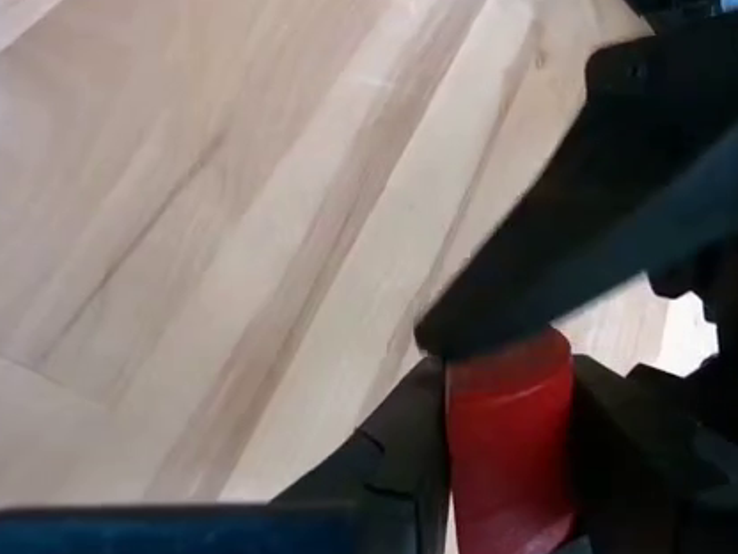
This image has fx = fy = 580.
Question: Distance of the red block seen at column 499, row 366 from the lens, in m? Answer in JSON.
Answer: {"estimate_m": 0.085}

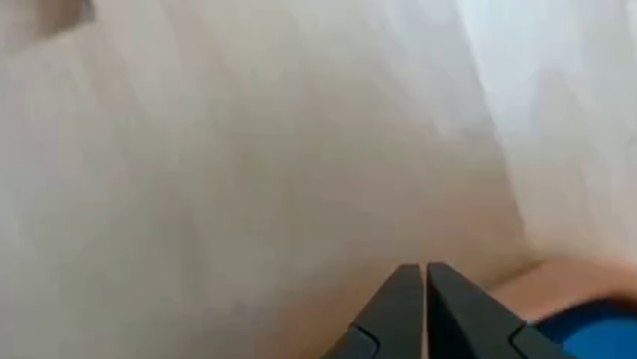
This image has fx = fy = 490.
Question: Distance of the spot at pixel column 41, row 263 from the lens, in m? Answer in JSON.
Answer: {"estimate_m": 0.156}

